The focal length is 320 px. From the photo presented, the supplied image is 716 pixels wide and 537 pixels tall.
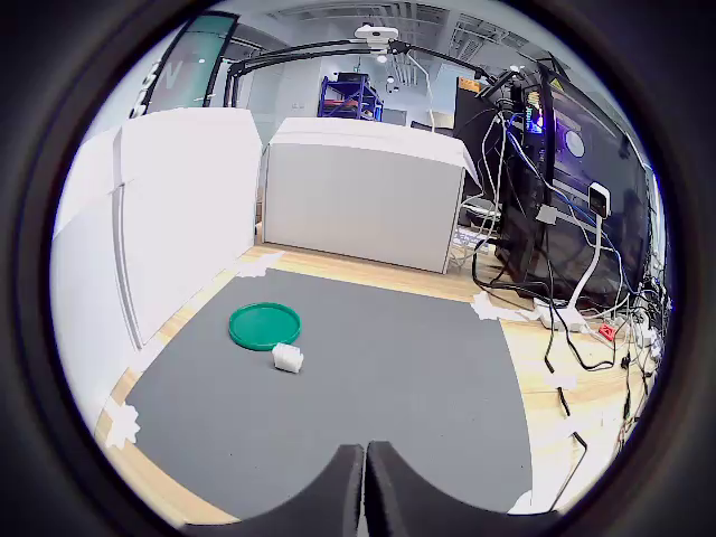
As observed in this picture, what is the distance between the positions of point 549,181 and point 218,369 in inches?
21.18

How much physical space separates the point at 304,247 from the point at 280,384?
339mm

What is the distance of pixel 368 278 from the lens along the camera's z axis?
49.3 centimetres

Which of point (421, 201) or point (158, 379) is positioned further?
point (421, 201)

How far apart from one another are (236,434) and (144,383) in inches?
4.85

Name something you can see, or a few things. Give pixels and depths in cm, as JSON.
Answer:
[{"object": "dark-green round lid", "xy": [263, 326], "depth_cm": 34.4}, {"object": "tiny white terminal", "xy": [288, 359], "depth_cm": 28.3}]

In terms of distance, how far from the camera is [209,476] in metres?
0.15

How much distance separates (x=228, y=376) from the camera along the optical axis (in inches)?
10.43

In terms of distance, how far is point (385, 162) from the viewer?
1.551 ft

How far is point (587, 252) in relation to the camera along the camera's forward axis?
443 mm

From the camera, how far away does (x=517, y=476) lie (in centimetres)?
16.7

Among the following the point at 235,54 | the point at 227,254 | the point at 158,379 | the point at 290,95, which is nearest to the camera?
the point at 158,379

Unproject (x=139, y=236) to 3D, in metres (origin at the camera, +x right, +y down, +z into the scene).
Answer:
(-0.231, -0.043, 0.236)

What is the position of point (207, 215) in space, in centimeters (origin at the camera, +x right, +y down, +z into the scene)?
(-21.2, -8.6, 38.0)

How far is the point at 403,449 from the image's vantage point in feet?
0.70

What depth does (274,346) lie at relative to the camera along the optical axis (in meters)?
0.31

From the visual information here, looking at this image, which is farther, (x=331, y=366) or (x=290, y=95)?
(x=290, y=95)

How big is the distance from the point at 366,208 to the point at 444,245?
14.3cm
